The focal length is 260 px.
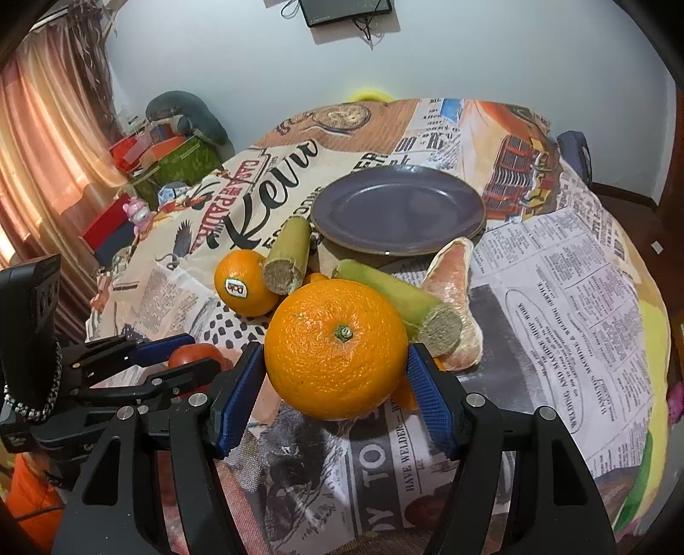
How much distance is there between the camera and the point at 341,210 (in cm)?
29.5

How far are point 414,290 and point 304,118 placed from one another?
535mm

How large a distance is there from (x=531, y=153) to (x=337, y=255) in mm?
370

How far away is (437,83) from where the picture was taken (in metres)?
0.91

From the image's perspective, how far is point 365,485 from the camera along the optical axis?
119 mm

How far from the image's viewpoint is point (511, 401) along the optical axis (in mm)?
132

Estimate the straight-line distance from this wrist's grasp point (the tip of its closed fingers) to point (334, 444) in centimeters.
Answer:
6.3

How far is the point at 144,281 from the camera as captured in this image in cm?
33.5

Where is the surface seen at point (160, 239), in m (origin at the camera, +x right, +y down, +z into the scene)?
(-0.280, -0.070, 0.355)

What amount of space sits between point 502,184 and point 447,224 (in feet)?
0.40

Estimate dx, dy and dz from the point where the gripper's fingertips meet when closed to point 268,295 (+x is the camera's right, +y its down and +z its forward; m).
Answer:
(-0.054, -0.026, 0.081)

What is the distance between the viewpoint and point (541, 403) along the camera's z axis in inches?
4.79

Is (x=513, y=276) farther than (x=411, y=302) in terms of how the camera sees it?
Yes

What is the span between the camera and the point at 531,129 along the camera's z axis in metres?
0.34

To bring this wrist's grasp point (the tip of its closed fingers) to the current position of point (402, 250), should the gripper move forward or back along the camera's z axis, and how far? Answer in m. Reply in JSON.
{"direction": "forward", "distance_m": 0.088}

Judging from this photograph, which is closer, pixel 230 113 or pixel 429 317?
pixel 429 317

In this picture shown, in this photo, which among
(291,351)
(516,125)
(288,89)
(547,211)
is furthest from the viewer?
(288,89)

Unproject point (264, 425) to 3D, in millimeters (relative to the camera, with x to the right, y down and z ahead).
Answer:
(-46, 94, 153)

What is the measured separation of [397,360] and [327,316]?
3.3cm

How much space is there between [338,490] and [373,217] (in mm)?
255

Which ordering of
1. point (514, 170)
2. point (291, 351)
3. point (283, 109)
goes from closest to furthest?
1. point (291, 351)
2. point (514, 170)
3. point (283, 109)

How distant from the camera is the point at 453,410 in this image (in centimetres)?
6.8

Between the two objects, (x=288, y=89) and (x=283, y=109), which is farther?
(x=283, y=109)

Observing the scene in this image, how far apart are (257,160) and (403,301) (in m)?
0.46

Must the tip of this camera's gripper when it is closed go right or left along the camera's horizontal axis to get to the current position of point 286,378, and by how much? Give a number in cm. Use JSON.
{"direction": "left", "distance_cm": 2.0}

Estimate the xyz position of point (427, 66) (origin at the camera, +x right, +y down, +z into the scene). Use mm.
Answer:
(433, -1002, 858)

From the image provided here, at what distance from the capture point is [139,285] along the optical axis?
1.098ft
